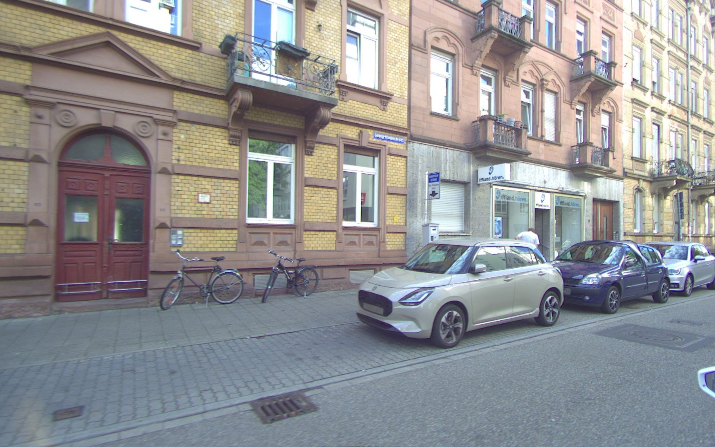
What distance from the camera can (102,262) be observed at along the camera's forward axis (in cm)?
716

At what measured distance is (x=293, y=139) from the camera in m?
9.03

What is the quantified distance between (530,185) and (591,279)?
715cm

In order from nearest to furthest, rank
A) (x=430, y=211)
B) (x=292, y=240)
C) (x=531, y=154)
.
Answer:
(x=292, y=240) < (x=430, y=211) < (x=531, y=154)

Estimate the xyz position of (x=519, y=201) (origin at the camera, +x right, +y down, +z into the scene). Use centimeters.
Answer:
(615, -92, 1415)

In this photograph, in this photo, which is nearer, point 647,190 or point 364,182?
point 364,182

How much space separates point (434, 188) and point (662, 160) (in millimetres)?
18500

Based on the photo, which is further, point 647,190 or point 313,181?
point 647,190

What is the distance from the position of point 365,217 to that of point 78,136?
742cm

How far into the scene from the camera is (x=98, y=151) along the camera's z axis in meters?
7.16

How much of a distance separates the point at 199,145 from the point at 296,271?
337 cm

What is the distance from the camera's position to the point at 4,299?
20.2 ft

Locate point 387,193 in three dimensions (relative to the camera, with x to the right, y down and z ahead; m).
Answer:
(0.77, -0.89, 10.43)

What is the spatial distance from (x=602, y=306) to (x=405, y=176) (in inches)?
225

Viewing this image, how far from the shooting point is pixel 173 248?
7.46 m

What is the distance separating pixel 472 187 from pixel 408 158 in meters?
2.78

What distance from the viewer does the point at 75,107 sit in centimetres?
676

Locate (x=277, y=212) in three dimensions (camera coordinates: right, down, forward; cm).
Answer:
(-206, -34, 911)

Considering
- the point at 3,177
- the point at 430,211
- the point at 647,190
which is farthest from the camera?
the point at 647,190

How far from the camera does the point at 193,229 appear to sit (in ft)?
25.5

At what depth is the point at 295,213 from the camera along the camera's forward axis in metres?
8.98

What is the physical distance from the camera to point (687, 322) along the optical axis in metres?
6.42
